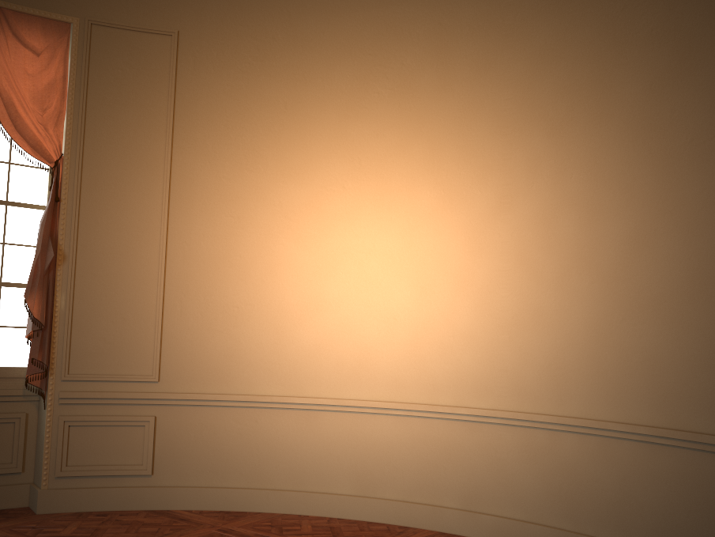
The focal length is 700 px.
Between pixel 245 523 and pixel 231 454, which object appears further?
pixel 231 454

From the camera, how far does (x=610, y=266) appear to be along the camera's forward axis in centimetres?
437

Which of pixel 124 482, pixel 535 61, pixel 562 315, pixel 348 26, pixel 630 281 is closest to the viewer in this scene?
pixel 630 281

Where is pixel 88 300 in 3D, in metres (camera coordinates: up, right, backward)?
(-0.24, -2.05, -5.40)

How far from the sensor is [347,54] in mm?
5668

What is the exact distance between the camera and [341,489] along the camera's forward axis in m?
5.28

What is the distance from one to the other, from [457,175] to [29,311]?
3.34m

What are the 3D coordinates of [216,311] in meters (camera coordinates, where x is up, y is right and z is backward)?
(-0.34, -1.11, -5.56)

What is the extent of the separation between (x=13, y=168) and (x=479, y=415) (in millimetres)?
3992

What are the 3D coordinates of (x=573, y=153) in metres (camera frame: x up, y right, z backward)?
(0.76, 1.43, -4.65)

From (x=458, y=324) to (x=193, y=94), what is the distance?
2815 millimetres

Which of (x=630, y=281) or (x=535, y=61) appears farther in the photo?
(x=535, y=61)

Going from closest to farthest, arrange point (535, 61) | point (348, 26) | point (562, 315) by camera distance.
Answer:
point (562, 315), point (535, 61), point (348, 26)

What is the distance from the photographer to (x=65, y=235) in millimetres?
5387

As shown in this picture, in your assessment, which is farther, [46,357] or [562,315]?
[46,357]

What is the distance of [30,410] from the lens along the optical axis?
542 cm

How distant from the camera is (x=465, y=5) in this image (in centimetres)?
531

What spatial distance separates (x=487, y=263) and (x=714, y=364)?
66.6 inches

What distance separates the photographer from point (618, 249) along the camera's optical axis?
171 inches

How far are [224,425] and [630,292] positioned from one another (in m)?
3.16

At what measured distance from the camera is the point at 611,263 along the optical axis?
4364mm

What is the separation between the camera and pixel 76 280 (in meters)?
5.39

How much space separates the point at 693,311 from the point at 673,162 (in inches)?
34.7
